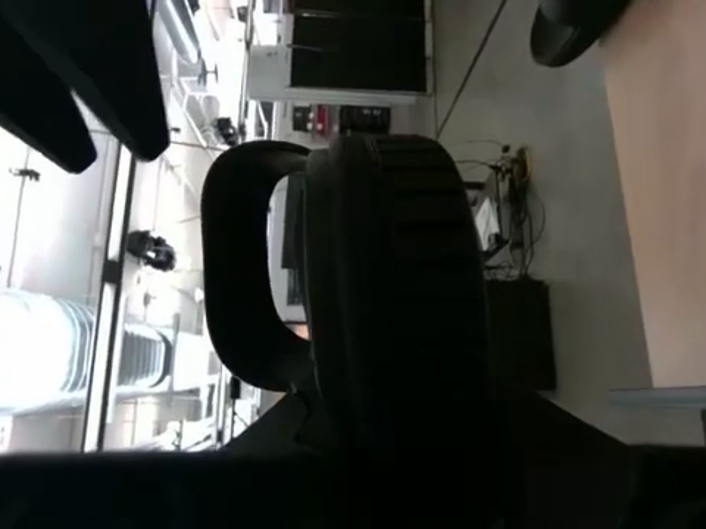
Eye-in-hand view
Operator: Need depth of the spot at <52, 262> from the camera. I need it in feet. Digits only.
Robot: 11
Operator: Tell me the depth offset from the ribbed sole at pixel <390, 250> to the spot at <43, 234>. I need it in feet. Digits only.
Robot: 10
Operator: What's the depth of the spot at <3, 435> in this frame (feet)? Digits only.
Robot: 8
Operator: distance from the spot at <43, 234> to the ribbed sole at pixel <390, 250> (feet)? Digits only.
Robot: 12
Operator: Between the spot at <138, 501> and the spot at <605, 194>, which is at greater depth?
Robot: spot at <605, 194>
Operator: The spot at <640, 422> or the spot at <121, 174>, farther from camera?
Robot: spot at <121, 174>
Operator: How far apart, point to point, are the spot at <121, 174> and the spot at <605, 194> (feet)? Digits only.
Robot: 8
